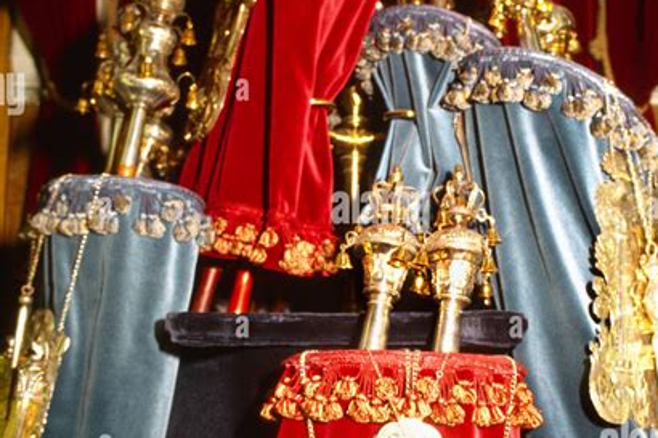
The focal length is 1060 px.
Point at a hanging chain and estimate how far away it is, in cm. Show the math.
Location: (79, 259)
Endpoints: (58, 332), (101, 174)
Apparent size = √((101 - 58)² + (332 - 174)²) = 164 px
Physical size ≈ 25.6 cm
Distance = focal length · physical size / apparent size = 1060 · 25.6 / 164 = 165.5 cm
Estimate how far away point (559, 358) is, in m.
1.761
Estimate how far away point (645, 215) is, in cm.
177.5
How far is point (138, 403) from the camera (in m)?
1.643
